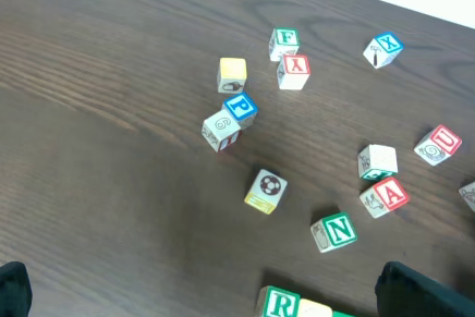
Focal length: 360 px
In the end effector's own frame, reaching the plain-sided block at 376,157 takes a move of 7in right, 4in down and 11in forward.
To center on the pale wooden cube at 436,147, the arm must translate right.
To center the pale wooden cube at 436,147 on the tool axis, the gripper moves 11in right and 4in down.
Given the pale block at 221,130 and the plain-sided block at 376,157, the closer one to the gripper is the pale block.
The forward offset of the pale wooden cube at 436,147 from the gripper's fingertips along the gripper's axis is 12in.
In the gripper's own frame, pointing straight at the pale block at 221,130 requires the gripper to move down.
